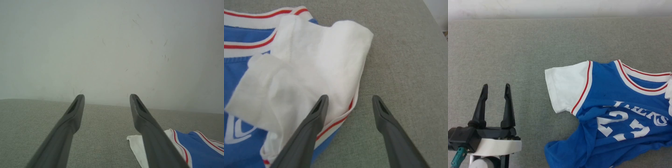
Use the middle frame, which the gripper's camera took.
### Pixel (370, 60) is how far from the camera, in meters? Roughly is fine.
0.14 m from the camera.

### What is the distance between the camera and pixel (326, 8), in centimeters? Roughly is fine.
It's 17 cm away.

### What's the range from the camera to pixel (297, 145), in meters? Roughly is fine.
Depth: 0.06 m.

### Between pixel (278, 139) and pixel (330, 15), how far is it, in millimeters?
roughly 164 mm

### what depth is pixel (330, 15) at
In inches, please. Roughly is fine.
I'd say 7 in.

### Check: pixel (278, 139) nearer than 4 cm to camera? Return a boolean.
False

